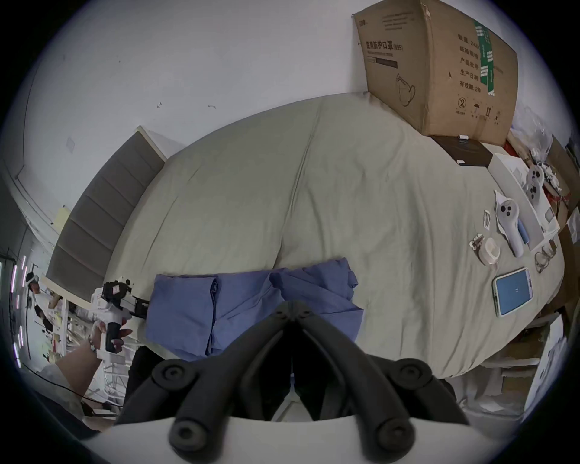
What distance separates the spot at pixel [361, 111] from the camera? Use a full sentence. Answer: From where the picture was taken, the spot at pixel [361, 111] is about 540 mm away.
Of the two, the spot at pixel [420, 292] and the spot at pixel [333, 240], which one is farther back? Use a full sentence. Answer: Seen from the camera, of the spot at pixel [420, 292] and the spot at pixel [333, 240] the further one is the spot at pixel [333, 240].
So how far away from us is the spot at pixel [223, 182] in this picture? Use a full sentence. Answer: The scene depth at the spot at pixel [223, 182] is 500 mm.
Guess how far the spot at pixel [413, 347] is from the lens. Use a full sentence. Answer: The spot at pixel [413, 347] is at a depth of 165 mm.
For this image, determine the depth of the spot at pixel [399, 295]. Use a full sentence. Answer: The spot at pixel [399, 295] is at a depth of 211 mm.
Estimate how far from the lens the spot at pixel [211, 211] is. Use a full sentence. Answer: The distance between the lens and the spot at pixel [211, 211] is 438 mm.
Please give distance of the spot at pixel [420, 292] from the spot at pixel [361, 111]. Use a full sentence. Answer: The 3D distance between the spot at pixel [420, 292] and the spot at pixel [361, 111] comes to 673 mm.
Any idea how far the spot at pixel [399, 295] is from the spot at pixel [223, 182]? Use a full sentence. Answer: Measured in 3D, the distance from the spot at pixel [399, 295] to the spot at pixel [223, 182] is 534 mm.
